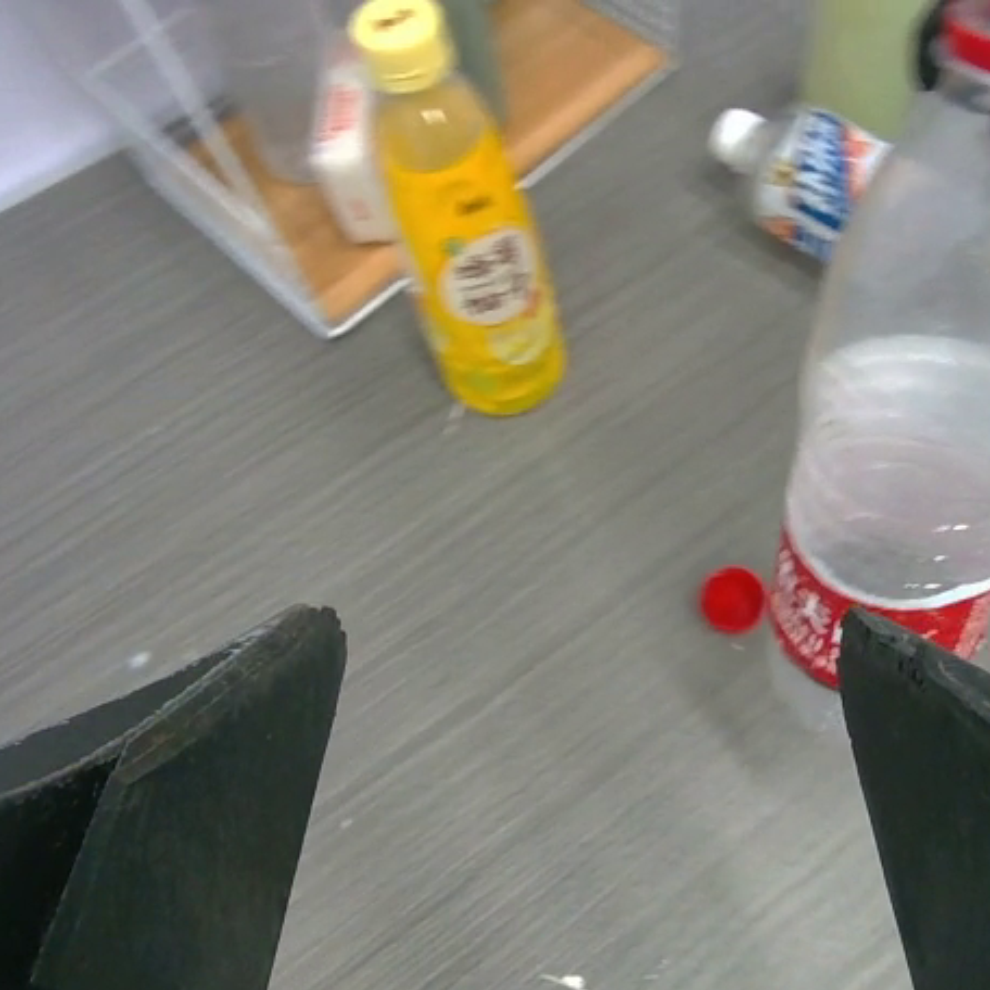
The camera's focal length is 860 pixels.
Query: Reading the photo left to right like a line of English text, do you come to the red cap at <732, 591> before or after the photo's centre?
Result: after
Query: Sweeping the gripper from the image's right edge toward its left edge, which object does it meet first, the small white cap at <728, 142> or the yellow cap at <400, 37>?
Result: the small white cap
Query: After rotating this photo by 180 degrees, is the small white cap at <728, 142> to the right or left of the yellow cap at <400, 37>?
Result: left
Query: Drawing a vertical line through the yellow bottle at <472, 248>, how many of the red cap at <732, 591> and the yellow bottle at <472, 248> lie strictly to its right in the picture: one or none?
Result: one
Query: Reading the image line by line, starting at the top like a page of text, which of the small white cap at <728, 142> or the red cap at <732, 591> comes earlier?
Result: the small white cap
